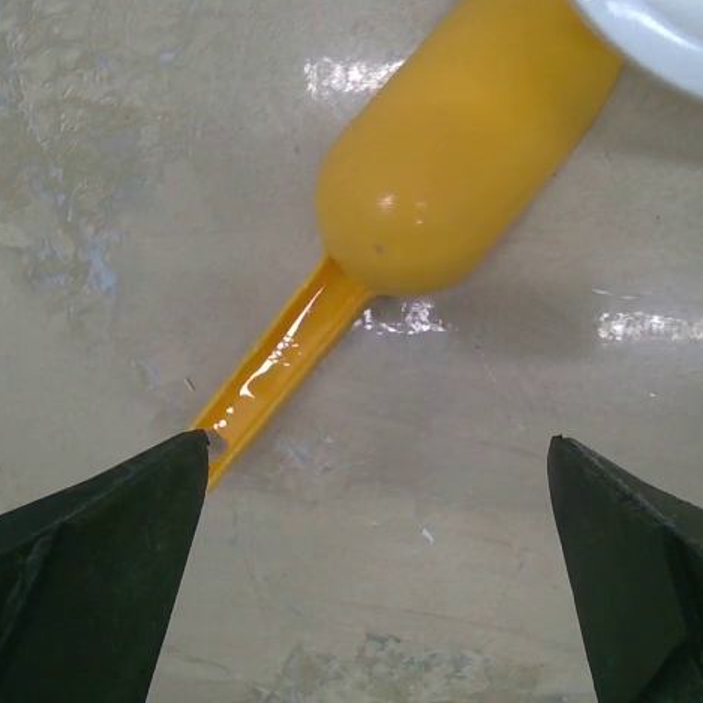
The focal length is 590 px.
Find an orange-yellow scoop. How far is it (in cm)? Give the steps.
Location: (454, 147)
Edge pixels: (320, 177), (441, 287)
Size in pixels = sqrt((441 - 320)**2 + (287 - 177)**2) = 164 px
Actual size ~ 4.8 cm
Distance = focal length * actual size / size in pixels = 590 * 4.8 / 164 = 17.3 cm
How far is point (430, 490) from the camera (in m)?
0.241
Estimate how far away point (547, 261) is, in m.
0.201
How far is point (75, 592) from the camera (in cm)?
8.8
